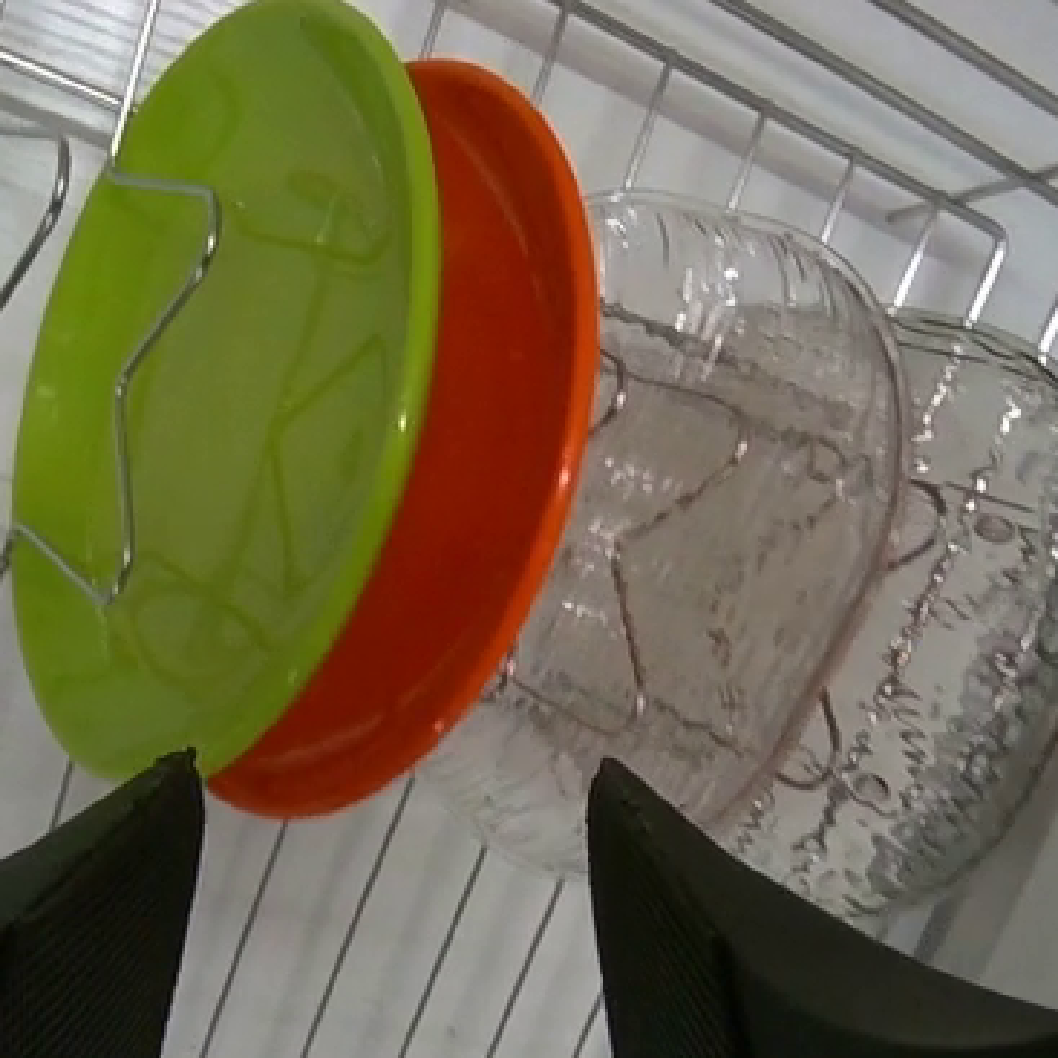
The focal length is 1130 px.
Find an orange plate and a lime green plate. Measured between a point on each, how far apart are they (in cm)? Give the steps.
Orange plate: pixel (433, 624), depth ≈ 18.6 cm
Lime green plate: pixel (275, 407), depth ≈ 19.5 cm
Gap in the image plane ≈ 4.6 cm
Depth gap = 19.5 - 18.6 = 0.9 cm
Distance = √(gap in the image plane² + depth gap²) = √(4.6² + 0.9²) = 4.7 cm
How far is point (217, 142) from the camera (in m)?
0.22
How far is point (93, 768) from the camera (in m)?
0.22
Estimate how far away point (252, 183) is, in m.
0.21
